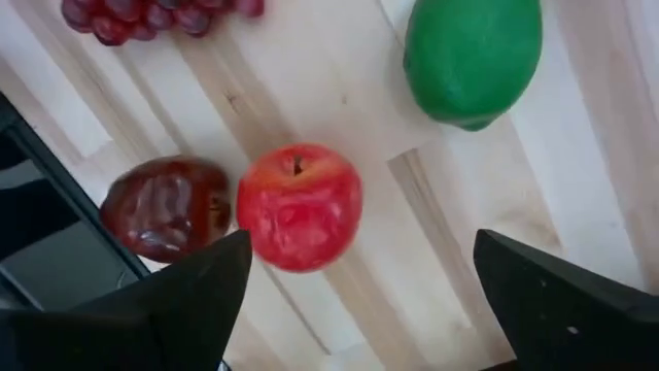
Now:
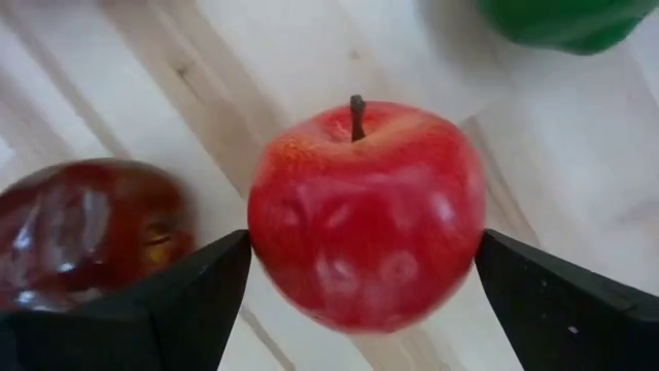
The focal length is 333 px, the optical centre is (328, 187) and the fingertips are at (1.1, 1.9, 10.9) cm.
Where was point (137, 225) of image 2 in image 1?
[206, 197]
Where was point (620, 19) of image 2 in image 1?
[478, 120]
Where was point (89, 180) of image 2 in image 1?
[177, 171]
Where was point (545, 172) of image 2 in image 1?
[455, 185]
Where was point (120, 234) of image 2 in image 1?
[197, 203]
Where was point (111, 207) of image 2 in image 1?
[191, 188]
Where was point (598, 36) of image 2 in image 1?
[472, 126]
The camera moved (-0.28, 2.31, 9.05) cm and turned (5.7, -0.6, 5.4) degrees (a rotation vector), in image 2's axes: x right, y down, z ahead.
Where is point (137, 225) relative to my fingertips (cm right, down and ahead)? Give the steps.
Same point in image 1: (206, 197)
Lens distortion: small
Corrected for the turn = (206, 197) rotated by (-5.7, 0.6, -5.4) degrees = (212, 242)
Shift in x = 212 − 137 = 75 px
Pixels from centre = 212 − 328 = -116 px
Depth = (focal length × move right − pixels from centre × move ahead) / shift = (333 × (-0.28) − (-116) × 9.05) / 75 = (-93.24 − (-1049.8)) / 75 = 956.56 / 75 = 12.8 cm
Right of the camera = (x − centre x) × depth / focal length = (137 − 328) × 12.8 / 333 = -7.3 cm
Down from the camera = (y − centre y) × depth / focal length = (225 − 187) × 12.8 / 333 = 1.5 cm
Offset = (right, down, depth) − fingertips = (-7.3, 1.5, 12.8) − (1.1, 1.9, 10.9) = (-8.4, -0.4, 1.9) cm
Is that point where the fingertips would close? no
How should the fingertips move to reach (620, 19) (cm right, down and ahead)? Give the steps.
Same point in image 1: (478, 120)
Lens distortion: small
Corrected for the turn = (478, 120) rotated by (-5.7, 0.6, -5.4) degrees = (474, 140)
Shift in x = 474 − 620 = -146 px
Pixels from centre = 474 − 328 = 146 px
Depth = (focal length × move right − pixels from centre × move ahead) / shift = (333 × (-0.28) − 146 × 9.05) / (-146) = (-93.24 − 1321.3) / (-146) = -1414.54 / (-146) = 9.7 cm
Right of the camera = (x − centre x) × depth / focal length = (620 − 328) × 9.7 / 333 = 8.5 cm
Down from the camera = (y − centre y) × depth / focal length = (19 − 187) × 9.7 / 333 = -4.9 cm
Offset = (right, down, depth) − fingertips = (8.5, -4.9, 9.7) − (1.1, 1.9, 10.9) = (7.4, -6.8, -1.2) cm
Is that point where the fingertips would close? no
